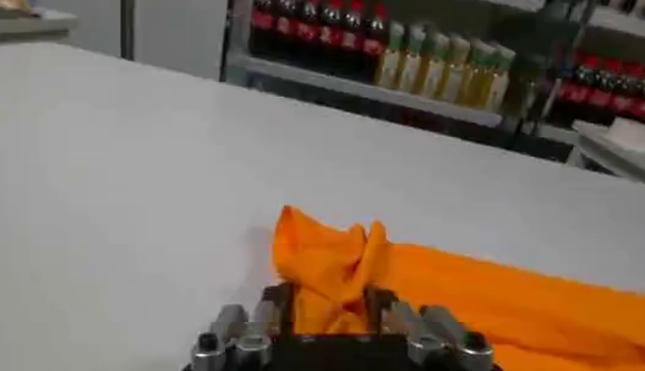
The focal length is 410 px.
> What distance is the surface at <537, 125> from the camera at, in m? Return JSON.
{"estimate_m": 1.28}
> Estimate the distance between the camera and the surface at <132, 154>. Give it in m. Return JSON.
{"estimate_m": 0.34}
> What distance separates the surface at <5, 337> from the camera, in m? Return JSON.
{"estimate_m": 0.16}
